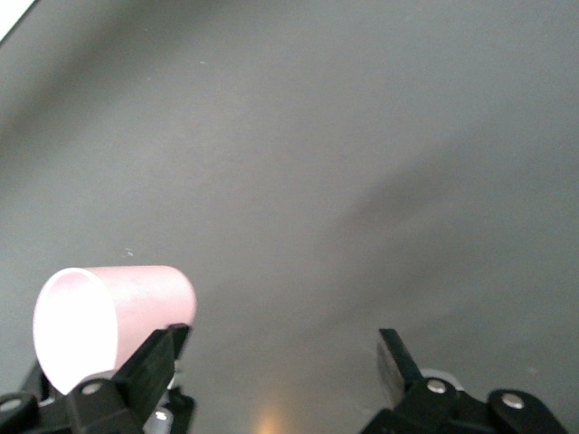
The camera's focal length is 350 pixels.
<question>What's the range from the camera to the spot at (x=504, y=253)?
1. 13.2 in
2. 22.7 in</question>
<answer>2. 22.7 in</answer>
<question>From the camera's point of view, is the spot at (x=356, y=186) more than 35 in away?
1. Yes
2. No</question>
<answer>2. No</answer>
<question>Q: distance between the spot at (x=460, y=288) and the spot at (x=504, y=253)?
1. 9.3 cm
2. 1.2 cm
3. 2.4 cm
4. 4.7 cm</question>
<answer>1. 9.3 cm</answer>
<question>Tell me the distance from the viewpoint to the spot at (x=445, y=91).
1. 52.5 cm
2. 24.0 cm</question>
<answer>1. 52.5 cm</answer>
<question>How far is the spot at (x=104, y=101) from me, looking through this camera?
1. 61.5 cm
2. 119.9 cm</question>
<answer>1. 61.5 cm</answer>
